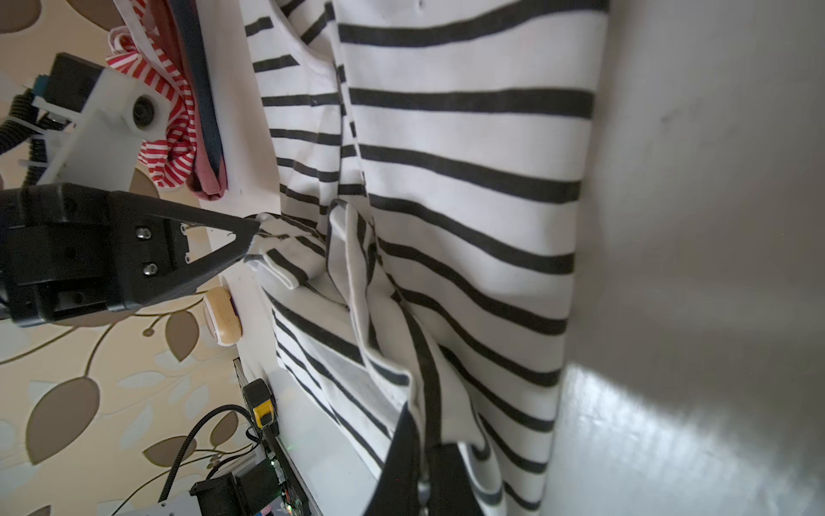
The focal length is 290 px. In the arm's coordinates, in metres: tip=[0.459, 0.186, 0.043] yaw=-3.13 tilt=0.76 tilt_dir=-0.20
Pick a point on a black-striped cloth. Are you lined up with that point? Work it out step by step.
Black-striped cloth: at (428, 108)
Spot straight below the gripper: (466, 374)
Error right in the image ≈ -0.010 m
Error up in the image ≈ 0.089 m
Image right, in the arm's axes = (cos(yaw), sin(yaw)) = (cos(-3.13), sin(-3.13)) = (-1.000, -0.012)
Image up, in the arm's axes = (-sin(yaw), cos(yaw)) = (0.012, -1.000)
Move = error right × image right + error up × image up = -0.010 × (-1.000, -0.012) + 0.089 × (0.012, -1.000) = (0.011, -0.089) m
Target = tip + move = (0.459, 0.186) + (0.011, -0.089) = (0.470, 0.097) m
Distance to move = √(0.011² + (-0.089)²) = 0.090 m
Lined up (within 0.02 m)? 0.090 ≥ 0.02, so no
